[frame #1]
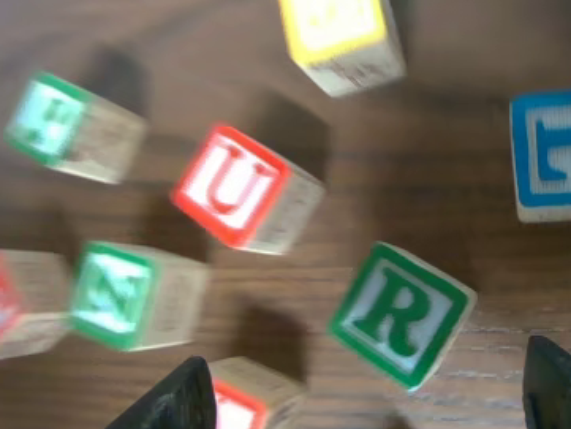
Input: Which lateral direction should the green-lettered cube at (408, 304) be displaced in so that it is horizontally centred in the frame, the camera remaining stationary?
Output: Left.
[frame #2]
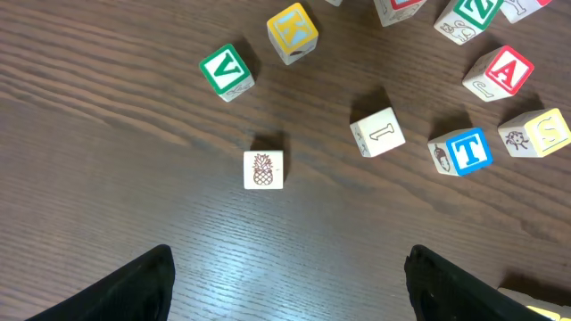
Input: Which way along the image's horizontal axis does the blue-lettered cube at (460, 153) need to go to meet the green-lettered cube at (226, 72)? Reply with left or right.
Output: Left.
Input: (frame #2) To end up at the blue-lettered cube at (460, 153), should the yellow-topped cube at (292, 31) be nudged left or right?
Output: Right.
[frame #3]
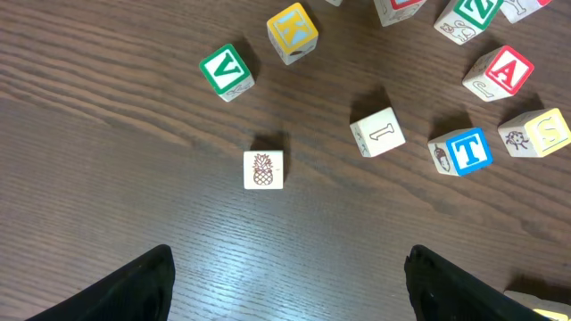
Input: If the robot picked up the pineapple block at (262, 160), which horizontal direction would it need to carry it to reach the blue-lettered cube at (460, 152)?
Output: Right.
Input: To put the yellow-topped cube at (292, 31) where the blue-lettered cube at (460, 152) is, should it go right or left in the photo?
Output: Right.
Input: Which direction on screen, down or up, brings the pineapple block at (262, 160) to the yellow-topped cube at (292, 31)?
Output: Up.
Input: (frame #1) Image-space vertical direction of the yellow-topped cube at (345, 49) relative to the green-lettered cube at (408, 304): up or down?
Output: Up.
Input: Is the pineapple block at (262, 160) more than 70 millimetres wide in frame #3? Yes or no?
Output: No.
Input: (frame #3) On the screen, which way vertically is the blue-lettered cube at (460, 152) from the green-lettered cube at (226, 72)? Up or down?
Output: Down.
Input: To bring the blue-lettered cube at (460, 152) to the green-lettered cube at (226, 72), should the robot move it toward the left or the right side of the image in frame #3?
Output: Left.
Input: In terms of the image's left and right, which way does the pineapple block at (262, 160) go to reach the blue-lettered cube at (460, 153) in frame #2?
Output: Right.
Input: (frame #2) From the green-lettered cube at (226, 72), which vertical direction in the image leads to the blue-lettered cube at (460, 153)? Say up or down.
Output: Down.
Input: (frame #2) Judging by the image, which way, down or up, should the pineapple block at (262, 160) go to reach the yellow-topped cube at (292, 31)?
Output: Up.
